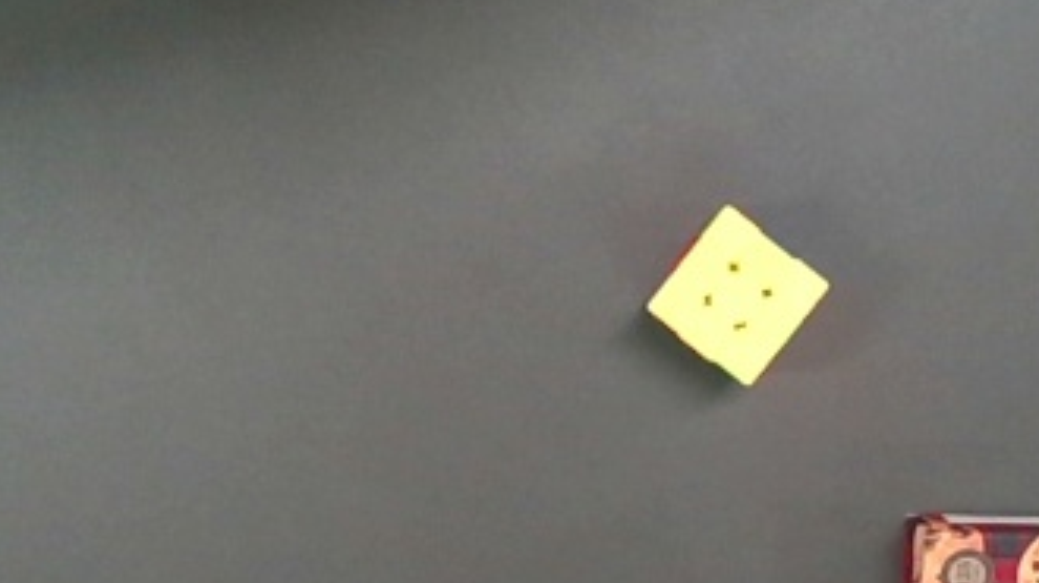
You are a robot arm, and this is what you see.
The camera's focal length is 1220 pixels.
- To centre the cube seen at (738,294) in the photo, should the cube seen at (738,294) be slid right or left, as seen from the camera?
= left
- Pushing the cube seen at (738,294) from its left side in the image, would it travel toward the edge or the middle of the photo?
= the edge
